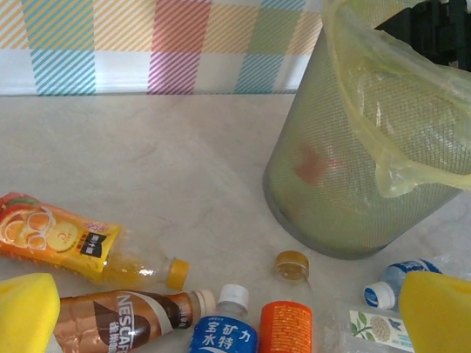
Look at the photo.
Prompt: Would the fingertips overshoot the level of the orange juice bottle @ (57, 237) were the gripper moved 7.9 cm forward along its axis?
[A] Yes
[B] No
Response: B

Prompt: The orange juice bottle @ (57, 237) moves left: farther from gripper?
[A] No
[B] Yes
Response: B

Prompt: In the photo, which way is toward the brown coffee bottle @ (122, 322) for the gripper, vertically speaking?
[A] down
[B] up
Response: A

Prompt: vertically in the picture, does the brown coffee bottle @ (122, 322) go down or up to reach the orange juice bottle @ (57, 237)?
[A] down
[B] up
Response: B

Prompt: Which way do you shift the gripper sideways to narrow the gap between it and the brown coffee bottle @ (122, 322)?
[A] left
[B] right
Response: A

